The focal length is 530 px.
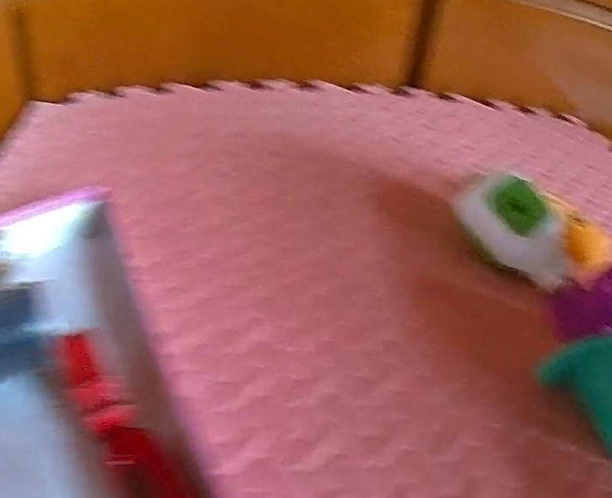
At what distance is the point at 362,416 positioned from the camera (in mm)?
223

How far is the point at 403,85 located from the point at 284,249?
29.6 centimetres

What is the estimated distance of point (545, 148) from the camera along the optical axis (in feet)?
1.501

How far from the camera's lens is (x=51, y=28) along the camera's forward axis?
440 mm

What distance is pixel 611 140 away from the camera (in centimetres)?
56.0

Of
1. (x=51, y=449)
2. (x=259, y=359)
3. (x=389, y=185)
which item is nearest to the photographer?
(x=51, y=449)

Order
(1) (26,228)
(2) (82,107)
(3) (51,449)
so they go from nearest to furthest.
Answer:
(3) (51,449) < (1) (26,228) < (2) (82,107)

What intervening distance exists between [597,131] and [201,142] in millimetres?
446

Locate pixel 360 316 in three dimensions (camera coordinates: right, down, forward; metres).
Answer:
(0.028, 0.035, 0.270)

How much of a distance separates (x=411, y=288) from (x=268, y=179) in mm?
131

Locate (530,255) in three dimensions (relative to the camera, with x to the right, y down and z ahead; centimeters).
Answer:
(12.7, -0.1, 28.5)

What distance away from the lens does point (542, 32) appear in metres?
0.479

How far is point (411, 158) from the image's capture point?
40.4cm

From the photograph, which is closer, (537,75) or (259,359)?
(259,359)

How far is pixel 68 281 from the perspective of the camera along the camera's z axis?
0.272m

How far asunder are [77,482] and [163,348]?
79 mm

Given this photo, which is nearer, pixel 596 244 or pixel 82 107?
pixel 596 244

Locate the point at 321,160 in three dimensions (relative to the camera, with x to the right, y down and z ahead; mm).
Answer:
(10, -66, 390)

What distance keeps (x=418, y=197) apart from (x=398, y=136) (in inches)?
3.58

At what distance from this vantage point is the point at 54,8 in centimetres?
42.7

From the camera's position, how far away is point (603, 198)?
404 mm

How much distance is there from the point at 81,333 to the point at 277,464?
98 mm

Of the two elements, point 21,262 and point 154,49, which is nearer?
point 21,262
